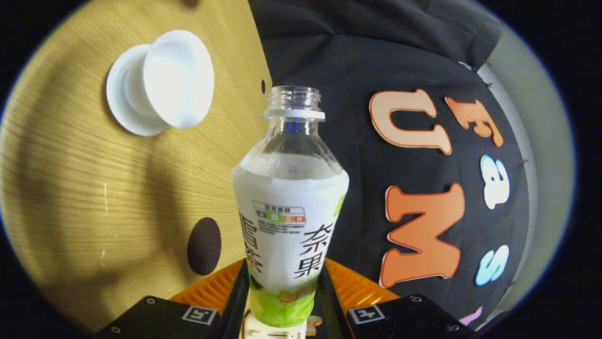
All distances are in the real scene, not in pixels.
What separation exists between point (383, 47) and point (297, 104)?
33.64 inches

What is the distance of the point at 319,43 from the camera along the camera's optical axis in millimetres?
625

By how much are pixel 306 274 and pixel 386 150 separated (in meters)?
0.54

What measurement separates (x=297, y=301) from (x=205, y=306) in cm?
6.4

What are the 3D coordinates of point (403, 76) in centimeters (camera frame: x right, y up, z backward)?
(41.2, 40.8, -60.6)

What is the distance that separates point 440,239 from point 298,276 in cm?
57.1

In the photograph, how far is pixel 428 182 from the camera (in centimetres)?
50.0

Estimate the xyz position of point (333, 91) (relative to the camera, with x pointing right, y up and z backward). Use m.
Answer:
(0.116, 0.305, -0.621)

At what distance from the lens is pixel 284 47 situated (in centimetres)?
63.3

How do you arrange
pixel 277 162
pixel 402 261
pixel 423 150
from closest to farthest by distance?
pixel 277 162 → pixel 402 261 → pixel 423 150

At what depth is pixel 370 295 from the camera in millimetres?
81

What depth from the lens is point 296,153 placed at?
83 mm

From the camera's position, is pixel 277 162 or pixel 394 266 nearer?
pixel 277 162

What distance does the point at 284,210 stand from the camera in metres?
0.08

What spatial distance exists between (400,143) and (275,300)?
0.58 metres

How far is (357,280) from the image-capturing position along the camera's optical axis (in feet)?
0.33

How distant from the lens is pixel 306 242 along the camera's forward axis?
0.09 m

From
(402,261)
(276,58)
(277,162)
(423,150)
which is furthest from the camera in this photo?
(276,58)

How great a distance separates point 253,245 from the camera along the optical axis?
3.57 inches

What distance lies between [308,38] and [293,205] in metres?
0.82

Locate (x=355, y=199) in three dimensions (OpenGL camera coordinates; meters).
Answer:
(0.151, -0.093, -0.522)

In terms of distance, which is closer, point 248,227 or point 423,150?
point 248,227

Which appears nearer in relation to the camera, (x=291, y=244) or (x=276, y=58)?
(x=291, y=244)
